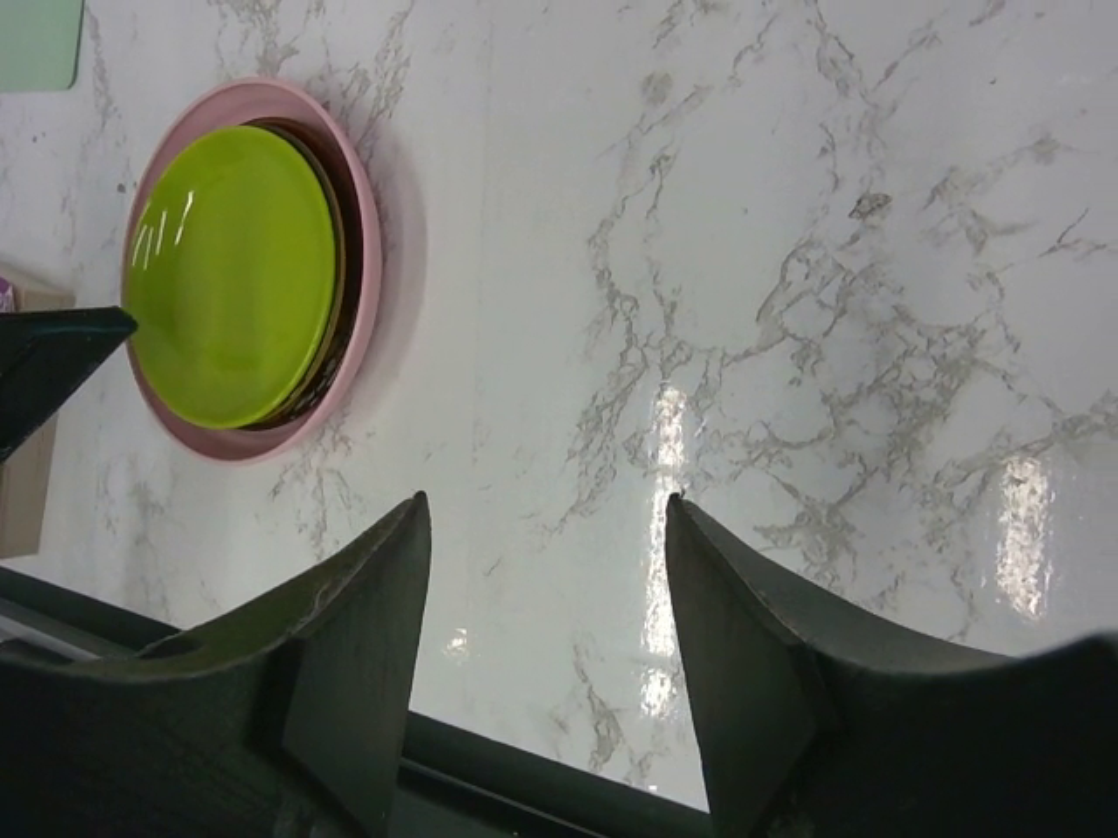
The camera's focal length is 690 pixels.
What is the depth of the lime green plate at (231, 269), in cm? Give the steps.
Actual size ≈ 14.9 cm
Edge pixels: (225, 427), (236, 128)
Apparent size = sqrt((236 - 225)^2 + (427 - 128)^2) = 299 px
Distance = focal length * actual size / apparent size = 690 * 14.9 / 299 = 34.4 cm
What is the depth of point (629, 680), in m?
0.275
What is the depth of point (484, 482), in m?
0.308
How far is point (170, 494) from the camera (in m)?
0.424
